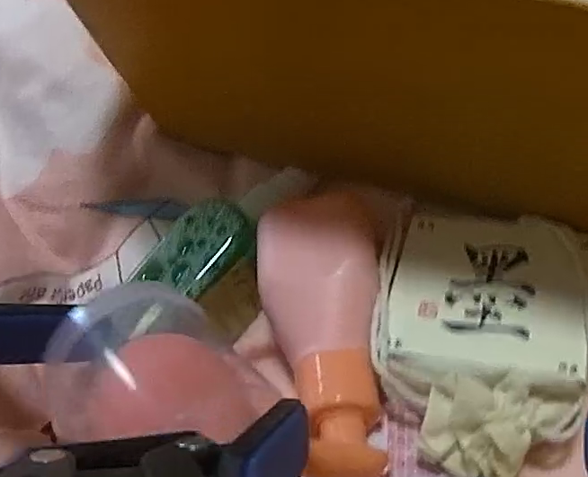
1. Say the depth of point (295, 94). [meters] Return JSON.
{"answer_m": 0.215}
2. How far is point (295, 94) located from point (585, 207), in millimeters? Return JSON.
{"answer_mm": 100}
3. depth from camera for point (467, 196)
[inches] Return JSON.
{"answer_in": 9.0}
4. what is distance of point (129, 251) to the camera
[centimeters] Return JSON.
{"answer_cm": 27.4}
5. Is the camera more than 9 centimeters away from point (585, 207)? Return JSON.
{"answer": true}
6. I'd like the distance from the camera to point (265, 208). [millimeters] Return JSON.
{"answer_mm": 255}
